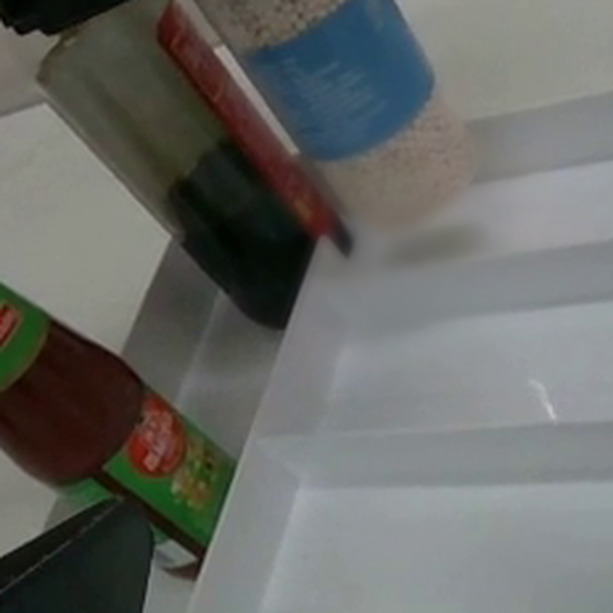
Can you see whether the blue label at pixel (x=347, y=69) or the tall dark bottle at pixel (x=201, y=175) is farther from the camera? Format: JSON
{"result": "tall dark bottle"}
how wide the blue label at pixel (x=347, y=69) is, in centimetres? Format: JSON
{"result_cm": 5.6}
